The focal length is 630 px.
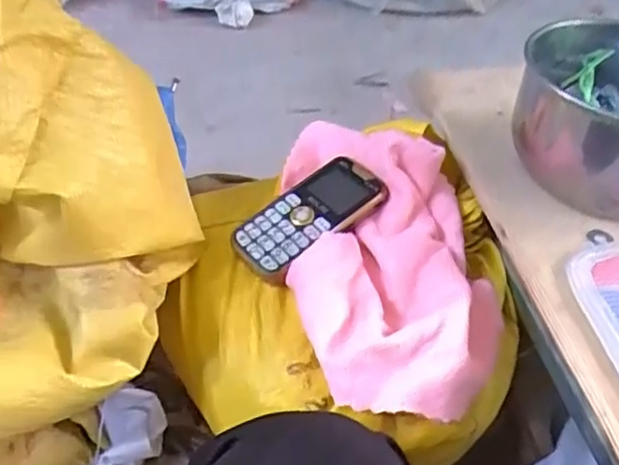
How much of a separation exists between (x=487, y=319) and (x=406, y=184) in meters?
0.129

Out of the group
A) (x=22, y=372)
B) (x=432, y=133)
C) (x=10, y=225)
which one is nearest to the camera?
(x=22, y=372)

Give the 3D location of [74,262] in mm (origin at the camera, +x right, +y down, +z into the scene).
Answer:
(-161, 20, 431)

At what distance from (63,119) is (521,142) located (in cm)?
33.9

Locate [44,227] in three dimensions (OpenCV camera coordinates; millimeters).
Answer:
(-178, -3, 422)

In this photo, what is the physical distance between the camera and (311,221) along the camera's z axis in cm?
50.0

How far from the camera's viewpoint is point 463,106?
0.576 meters

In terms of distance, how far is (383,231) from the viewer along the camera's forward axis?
509mm

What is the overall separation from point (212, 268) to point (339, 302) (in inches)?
4.44

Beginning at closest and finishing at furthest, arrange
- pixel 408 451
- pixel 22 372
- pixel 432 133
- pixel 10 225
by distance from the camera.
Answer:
pixel 22 372
pixel 408 451
pixel 10 225
pixel 432 133

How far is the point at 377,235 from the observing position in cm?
50.8

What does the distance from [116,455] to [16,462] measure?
0.263ft

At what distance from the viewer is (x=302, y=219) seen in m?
0.500

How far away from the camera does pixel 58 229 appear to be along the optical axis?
1.368 feet

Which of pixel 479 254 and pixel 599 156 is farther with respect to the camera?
pixel 479 254

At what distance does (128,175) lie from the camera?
0.426 metres

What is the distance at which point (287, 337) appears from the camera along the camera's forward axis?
0.459 m

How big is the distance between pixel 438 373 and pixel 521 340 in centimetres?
12.9

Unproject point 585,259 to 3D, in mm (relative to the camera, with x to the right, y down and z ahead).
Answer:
(186, 18, 422)

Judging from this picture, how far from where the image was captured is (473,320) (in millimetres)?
426

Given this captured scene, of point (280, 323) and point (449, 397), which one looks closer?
point (449, 397)

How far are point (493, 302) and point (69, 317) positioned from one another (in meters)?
0.309

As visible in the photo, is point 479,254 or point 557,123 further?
point 479,254
